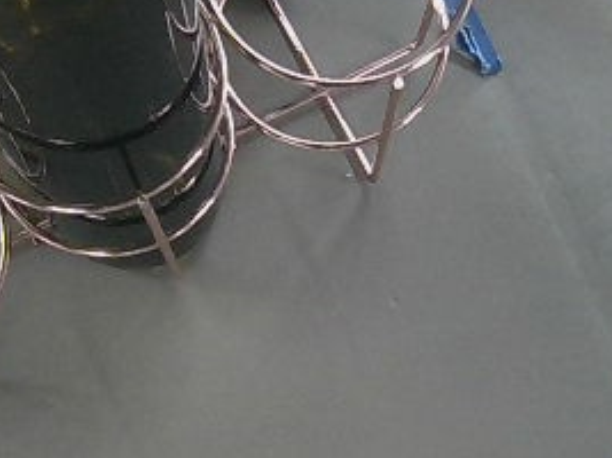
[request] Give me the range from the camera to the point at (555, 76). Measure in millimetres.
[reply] Roughly 457 millimetres from the viewpoint.
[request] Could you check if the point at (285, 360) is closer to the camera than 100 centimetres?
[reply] yep
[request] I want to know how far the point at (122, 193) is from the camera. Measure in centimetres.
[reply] The camera is 34.8 centimetres from the point at (122, 193).
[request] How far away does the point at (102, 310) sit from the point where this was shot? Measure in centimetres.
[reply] It's roughly 42.3 centimetres from the lens.
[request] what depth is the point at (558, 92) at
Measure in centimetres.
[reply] Close to 45.5 centimetres.
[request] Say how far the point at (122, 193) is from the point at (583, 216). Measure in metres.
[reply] Around 0.198 metres.
